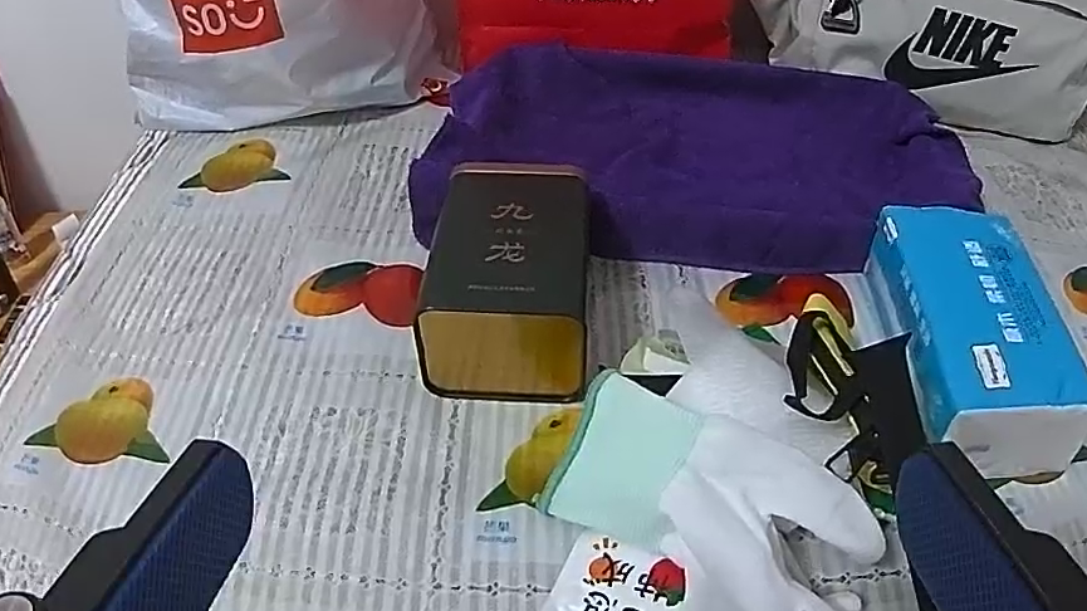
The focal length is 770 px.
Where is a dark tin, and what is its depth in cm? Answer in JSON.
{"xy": [509, 286], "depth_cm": 35.7}
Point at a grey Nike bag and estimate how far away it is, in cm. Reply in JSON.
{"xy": [940, 22], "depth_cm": 57.6}
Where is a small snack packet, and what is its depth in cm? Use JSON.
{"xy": [620, 600], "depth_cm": 29.1}
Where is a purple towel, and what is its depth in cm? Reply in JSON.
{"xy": [689, 160], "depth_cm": 55.0}
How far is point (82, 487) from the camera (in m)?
0.31
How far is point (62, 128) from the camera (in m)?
0.73
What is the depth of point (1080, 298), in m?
0.44
